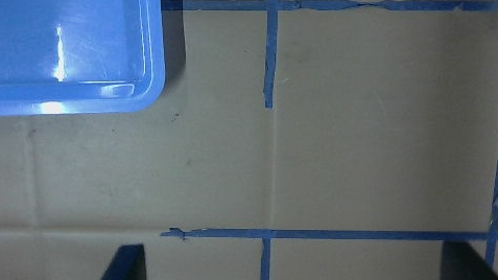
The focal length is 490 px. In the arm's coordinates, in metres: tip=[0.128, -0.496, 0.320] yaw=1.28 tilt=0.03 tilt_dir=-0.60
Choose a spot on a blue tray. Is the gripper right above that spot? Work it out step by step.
Blue tray: at (40, 20)
Spot straight below the gripper: (270, 90)
Error right in the image ≈ -0.222 m
Error up in the image ≈ 0.075 m
Image right, in the arm's axes = (cos(yaw), sin(yaw)) = (cos(1.28), sin(1.28)) = (0.287, 0.958)
Image up, in the arm's axes = (-sin(yaw), cos(yaw)) = (-0.958, 0.287)
Move = error right · image right + error up · image up = -0.222 · (0.287, 0.958) + 0.075 · (-0.958, 0.287) = (-0.136, -0.191) m
New position = tip + move = (0.128, -0.496) + (-0.136, -0.191) = (-0.008, -0.687) m
Length of the move = √((-0.136)² + (-0.191)²) = 0.234 m
Lined up (within 0.02 m)? 0.234 ≥ 0.02, so no
